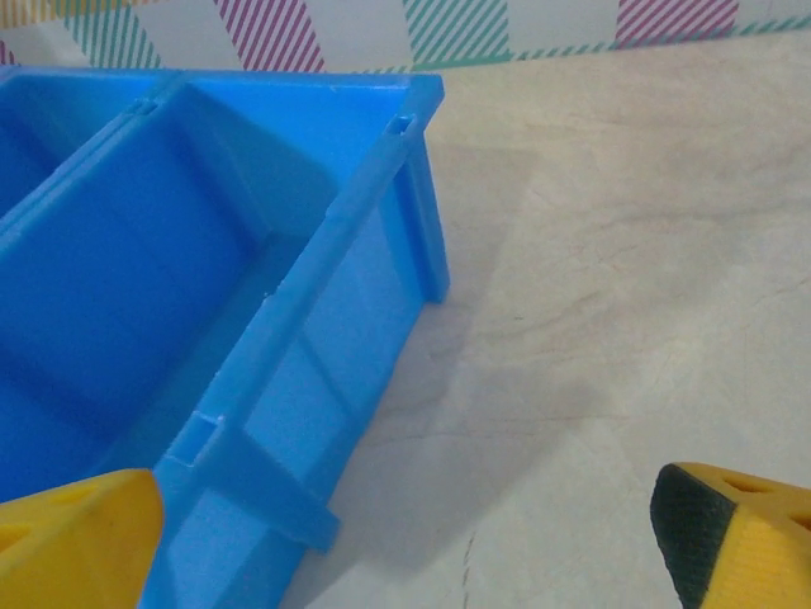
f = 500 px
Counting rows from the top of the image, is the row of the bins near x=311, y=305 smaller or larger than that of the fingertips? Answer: Smaller
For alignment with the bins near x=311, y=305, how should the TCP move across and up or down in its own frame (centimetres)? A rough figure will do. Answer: Left 3 centimetres, then up 0 centimetres
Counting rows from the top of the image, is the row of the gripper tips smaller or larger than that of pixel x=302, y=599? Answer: Smaller
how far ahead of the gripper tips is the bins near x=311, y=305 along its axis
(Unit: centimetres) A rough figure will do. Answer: 7 centimetres
